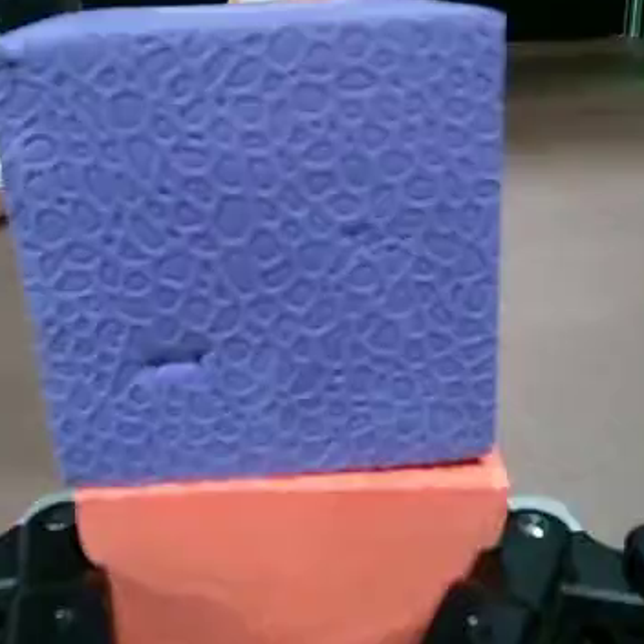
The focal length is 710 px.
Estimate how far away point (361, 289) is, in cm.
8.5
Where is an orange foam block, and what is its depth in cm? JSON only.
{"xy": [328, 560], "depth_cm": 9.5}
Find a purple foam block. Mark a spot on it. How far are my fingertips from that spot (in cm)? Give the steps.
Where the fingertips would meet: pixel (311, 449), depth ≈ 15.6 cm
Purple foam block: pixel (255, 189), depth ≈ 8.0 cm
Forward = object depth - fingertip depth = 8.0 - 15.6 = -7.6 cm
Right of the fingertips ≈ -0.2 cm
Down from the fingertips ≈ -5.4 cm
Straight-line distance = √(forward² + right² + down²) = √((-7.6)² + (-0.2)² + (-5.4)²) = 9.3 cm
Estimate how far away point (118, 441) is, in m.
0.09
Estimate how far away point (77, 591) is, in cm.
8.5
